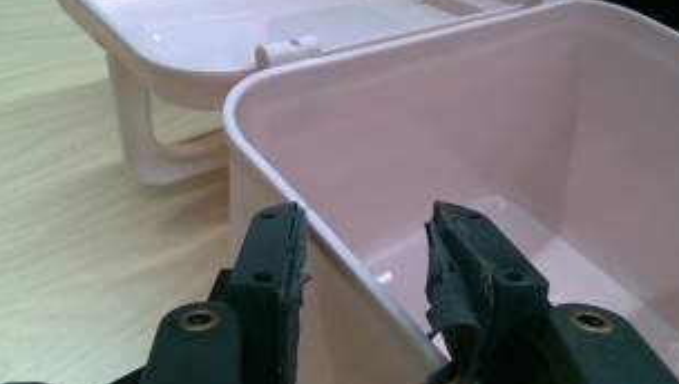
Prompt: please estimate depth for the spot at pixel (88, 146)
Response: 28.8 centimeters

Prompt: Say which is more distant from the camera: the spot at pixel (193, 246) or the spot at pixel (79, 117).
Response: the spot at pixel (79, 117)

Prompt: Find the distance between the spot at pixel (675, 139) and the spot at pixel (193, 246).
Response: 24.2 centimeters

Prompt: distance camera the spot at pixel (193, 210)
Response: 26.6 centimeters

Prompt: Under 5 centimeters from the camera, the spot at pixel (324, 340)?
Response: no

